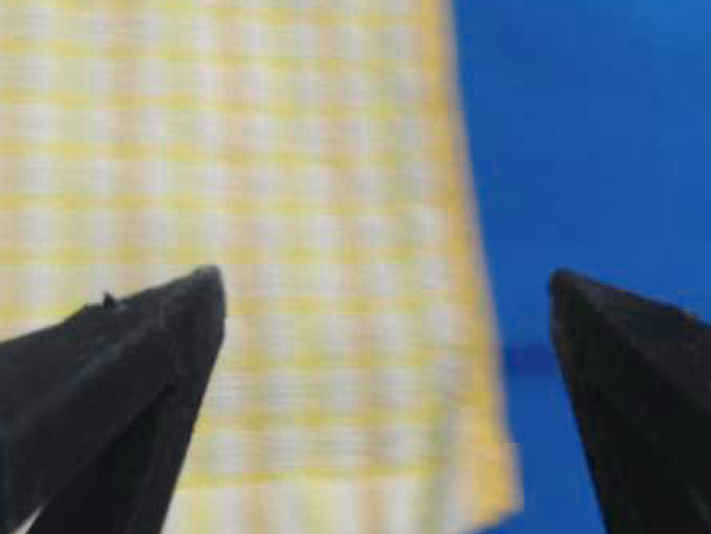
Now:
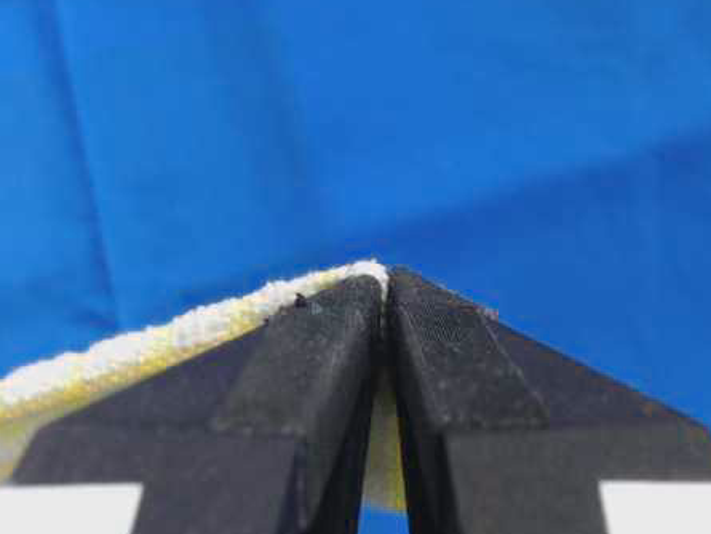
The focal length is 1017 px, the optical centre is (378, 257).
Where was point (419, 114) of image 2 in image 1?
out of view
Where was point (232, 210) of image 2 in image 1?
out of view
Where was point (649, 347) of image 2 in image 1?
out of view
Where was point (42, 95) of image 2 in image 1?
out of view
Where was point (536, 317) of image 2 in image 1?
out of view
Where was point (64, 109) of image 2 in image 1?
out of view
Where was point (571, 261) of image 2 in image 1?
out of view
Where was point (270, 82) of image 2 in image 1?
out of view
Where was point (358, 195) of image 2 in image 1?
out of view
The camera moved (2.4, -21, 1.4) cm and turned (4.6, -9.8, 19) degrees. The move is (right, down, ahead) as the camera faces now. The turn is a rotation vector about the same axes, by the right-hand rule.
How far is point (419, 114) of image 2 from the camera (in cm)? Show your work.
Match in image 1: out of view, so can't triangulate
Depth: about 36.8 cm
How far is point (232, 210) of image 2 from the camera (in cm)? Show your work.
Match in image 1: out of view, so can't triangulate
Depth: about 36.0 cm
